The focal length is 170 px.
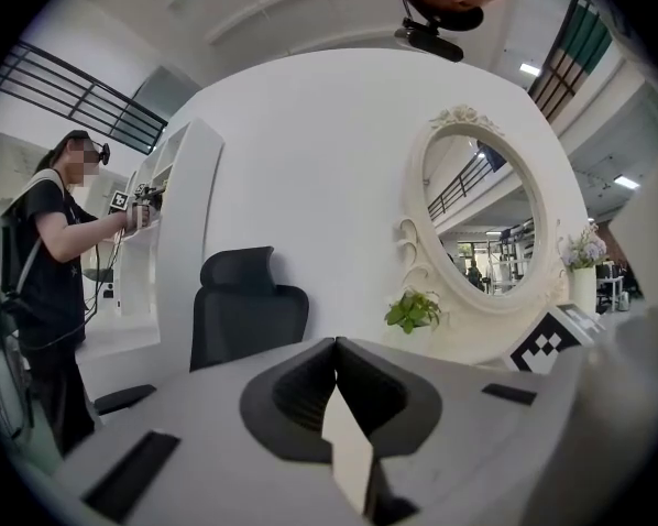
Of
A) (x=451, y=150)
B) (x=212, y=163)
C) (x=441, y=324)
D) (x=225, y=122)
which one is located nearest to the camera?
(x=441, y=324)

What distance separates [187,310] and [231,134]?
108.0cm

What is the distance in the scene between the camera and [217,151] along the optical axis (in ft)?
2.622

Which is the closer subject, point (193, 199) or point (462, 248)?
point (462, 248)

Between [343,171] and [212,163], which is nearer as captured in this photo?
[343,171]

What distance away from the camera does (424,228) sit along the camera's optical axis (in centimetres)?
39.2

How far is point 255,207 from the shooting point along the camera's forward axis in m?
0.678

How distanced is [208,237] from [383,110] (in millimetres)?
1034

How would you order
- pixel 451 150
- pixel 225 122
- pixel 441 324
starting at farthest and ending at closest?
1. pixel 225 122
2. pixel 451 150
3. pixel 441 324

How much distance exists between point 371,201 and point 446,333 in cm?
44.8

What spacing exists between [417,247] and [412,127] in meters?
0.483

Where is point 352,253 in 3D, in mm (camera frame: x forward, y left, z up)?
(524, -75, 30)

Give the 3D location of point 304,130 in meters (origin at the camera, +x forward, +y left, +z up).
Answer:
(0.633, 0.115, 0.608)

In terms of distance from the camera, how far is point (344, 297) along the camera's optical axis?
523 millimetres

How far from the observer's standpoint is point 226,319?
0.533 m

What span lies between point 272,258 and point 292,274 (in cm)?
11.2

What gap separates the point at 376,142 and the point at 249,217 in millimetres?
610

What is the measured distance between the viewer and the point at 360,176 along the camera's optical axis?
531mm

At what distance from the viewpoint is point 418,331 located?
0.976ft

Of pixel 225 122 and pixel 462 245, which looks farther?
pixel 225 122

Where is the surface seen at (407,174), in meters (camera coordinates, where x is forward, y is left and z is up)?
(0.416, -0.227, 0.255)

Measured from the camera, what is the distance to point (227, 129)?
2.807 ft

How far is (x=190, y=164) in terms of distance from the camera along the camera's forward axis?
2.093 feet
